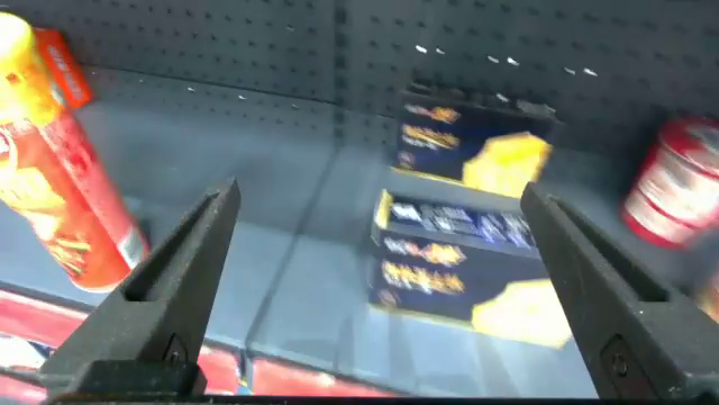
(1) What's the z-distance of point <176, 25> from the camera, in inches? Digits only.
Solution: 16.8
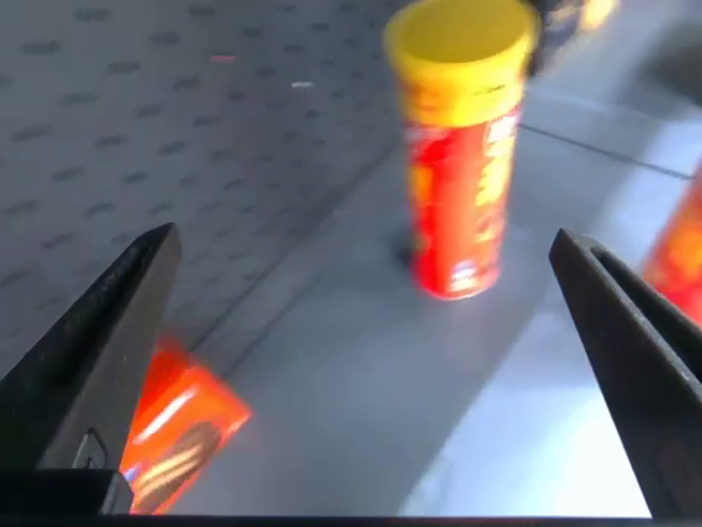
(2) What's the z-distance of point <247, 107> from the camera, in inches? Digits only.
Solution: 11.2
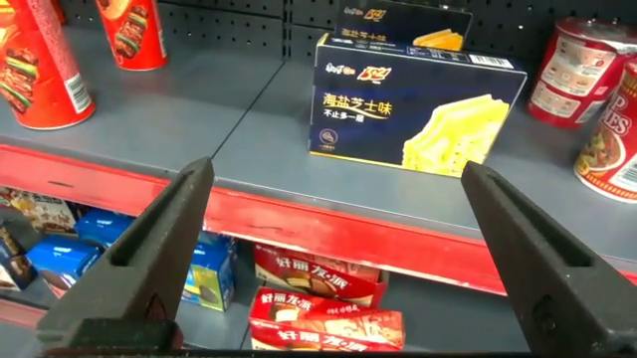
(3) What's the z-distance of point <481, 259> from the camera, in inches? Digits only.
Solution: 10.2
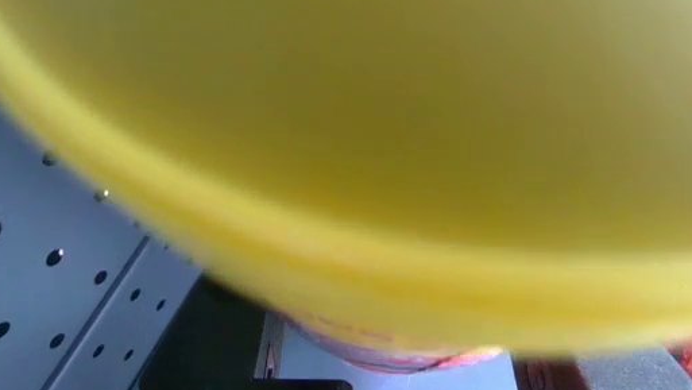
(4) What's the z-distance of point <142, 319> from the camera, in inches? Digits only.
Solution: 7.6
